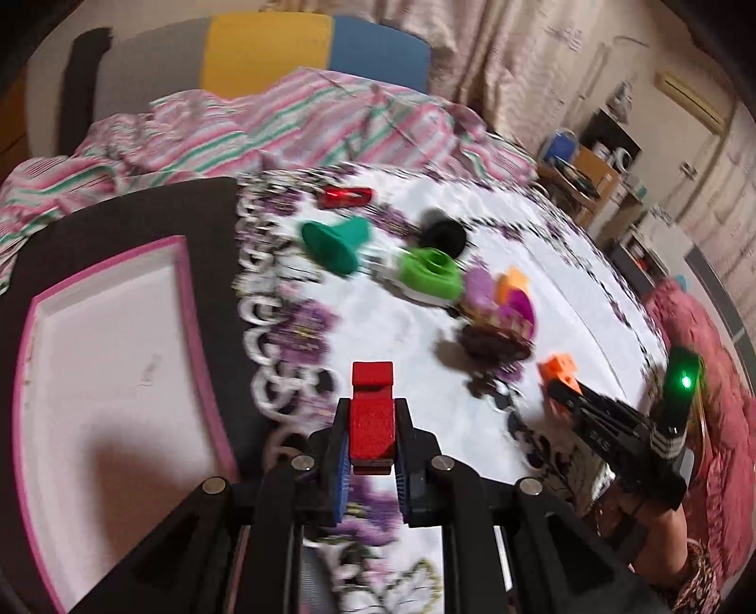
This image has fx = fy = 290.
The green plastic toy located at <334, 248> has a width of 5.3 centimeters.
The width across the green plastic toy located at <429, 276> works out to 6.3 centimeters.
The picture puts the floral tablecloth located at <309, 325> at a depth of 22.4 centimeters.
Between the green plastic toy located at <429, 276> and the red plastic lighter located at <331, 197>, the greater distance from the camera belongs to the red plastic lighter.
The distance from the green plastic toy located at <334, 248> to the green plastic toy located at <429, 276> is 8.8 centimeters.
